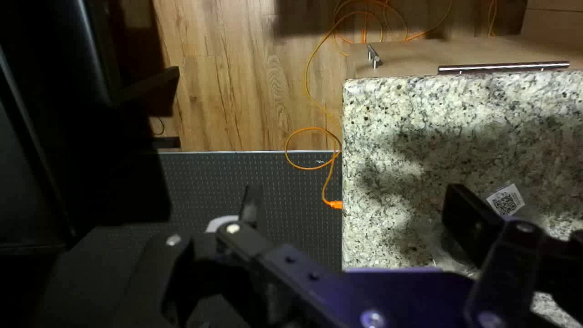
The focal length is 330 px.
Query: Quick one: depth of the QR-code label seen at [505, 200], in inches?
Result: 21.4 inches
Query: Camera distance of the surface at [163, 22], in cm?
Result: 134.7 centimetres
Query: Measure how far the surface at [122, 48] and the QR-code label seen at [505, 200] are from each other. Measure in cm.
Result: 148.7 centimetres
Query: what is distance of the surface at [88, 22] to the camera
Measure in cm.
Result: 86.1 centimetres
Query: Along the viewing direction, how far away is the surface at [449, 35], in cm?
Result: 125.4 centimetres
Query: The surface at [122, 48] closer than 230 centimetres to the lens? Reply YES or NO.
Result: YES
